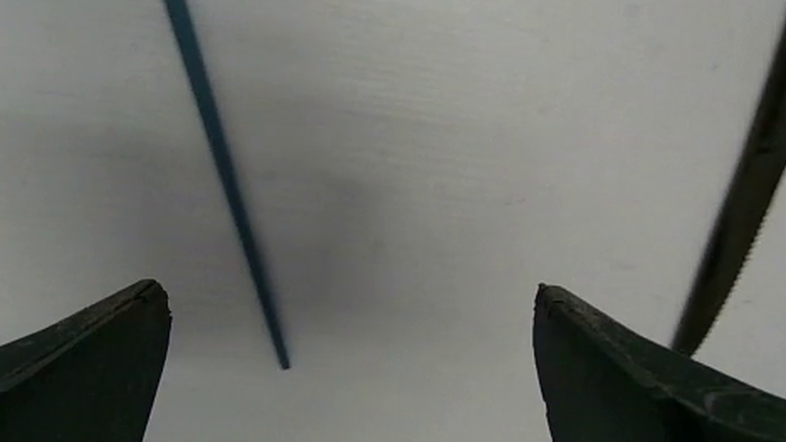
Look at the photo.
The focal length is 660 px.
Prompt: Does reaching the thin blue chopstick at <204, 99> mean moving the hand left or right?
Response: left

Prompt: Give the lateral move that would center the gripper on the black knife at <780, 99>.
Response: right: 6.1 inches

